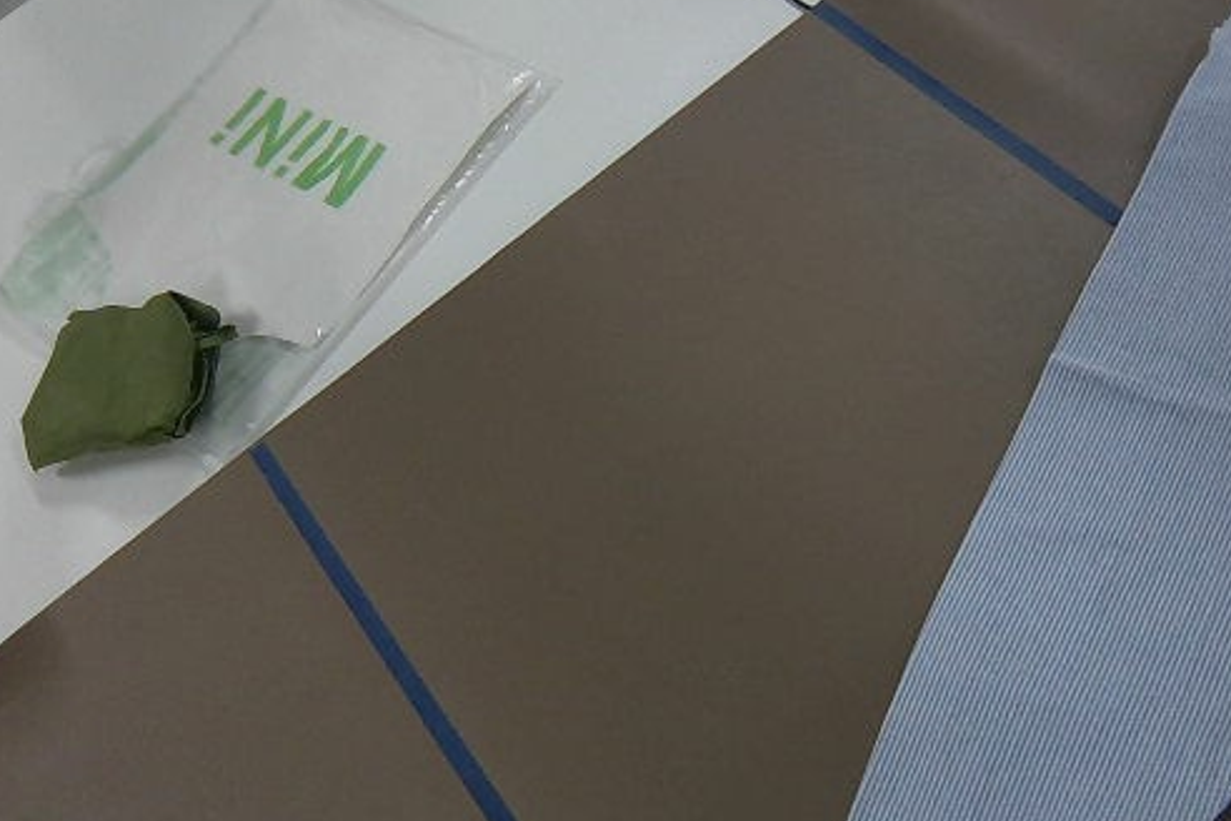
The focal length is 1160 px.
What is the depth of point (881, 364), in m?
0.56
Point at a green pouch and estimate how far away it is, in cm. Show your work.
Pixel: (128, 374)
Opposite edges: (32, 395), (215, 355)
Apparent span = sqrt((215 - 32)^2 + (395 - 355)^2) = 187 px
Physical span ≈ 12.7 cm
Depth = focal length * physical span / apparent span = 1160 * 12.7 / 187 = 78.8 cm
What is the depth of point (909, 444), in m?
0.54
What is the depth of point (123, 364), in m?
0.76
